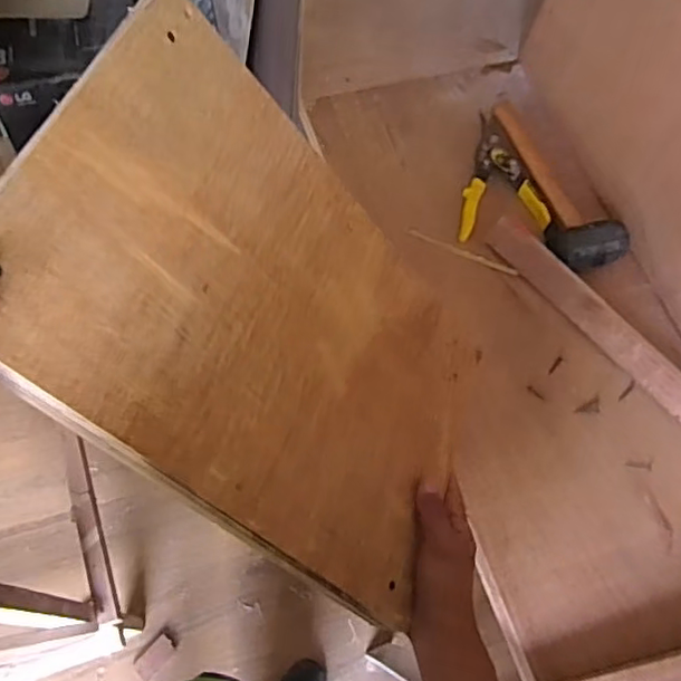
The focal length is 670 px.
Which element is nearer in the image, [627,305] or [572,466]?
[572,466]

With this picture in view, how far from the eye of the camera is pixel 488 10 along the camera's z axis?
1.174m

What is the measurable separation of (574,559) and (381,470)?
346 millimetres

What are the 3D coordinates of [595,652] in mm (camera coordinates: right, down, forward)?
(272, 339, 738)

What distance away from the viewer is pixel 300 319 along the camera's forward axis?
0.521m

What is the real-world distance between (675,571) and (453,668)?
39.5 centimetres

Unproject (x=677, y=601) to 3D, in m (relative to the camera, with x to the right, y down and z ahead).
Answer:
(0.368, 0.291, 0.767)

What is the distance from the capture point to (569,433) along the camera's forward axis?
2.786 ft

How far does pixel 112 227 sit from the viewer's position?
400 millimetres

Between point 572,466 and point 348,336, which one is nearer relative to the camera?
point 348,336

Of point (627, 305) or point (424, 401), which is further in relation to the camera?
point (627, 305)

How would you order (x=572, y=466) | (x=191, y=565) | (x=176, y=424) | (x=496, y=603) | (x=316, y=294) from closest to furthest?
(x=176, y=424) < (x=316, y=294) < (x=496, y=603) < (x=572, y=466) < (x=191, y=565)

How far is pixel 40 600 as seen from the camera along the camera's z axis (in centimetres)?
85.8

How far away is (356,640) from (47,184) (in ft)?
4.067

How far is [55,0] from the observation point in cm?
175.4

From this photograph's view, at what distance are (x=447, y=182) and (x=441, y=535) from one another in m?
0.588

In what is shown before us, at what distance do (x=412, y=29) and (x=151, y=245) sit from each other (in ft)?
2.895

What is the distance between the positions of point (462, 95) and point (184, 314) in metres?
0.797

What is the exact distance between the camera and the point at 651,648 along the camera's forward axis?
749 millimetres

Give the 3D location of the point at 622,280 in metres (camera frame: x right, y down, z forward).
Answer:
(0.388, -0.080, 0.982)

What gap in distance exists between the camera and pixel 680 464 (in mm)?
848

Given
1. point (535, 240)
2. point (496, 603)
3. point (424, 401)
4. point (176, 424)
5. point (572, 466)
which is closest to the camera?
point (176, 424)

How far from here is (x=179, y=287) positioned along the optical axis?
435mm
